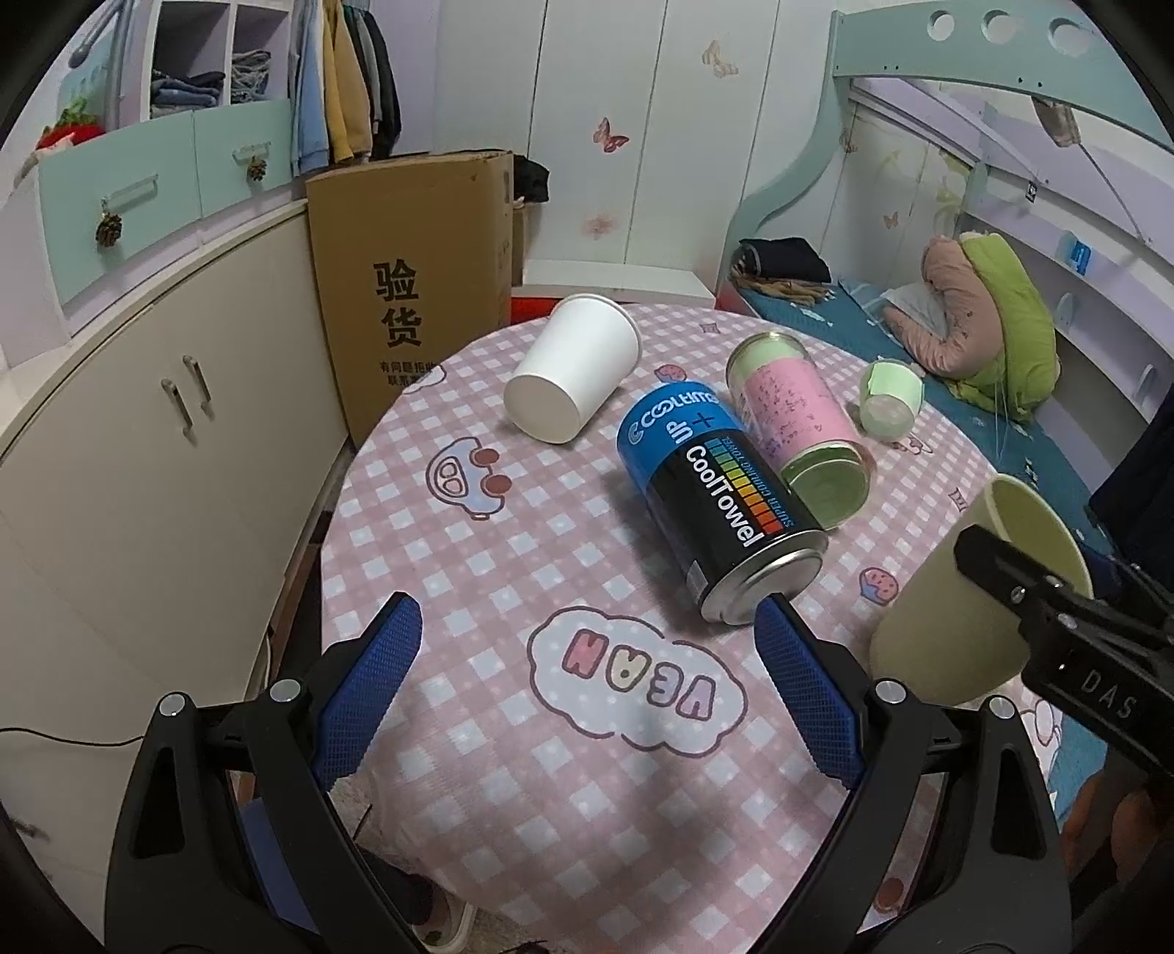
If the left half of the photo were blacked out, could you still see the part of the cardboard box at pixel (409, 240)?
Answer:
No.
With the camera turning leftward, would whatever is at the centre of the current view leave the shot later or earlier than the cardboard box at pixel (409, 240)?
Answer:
Earlier.
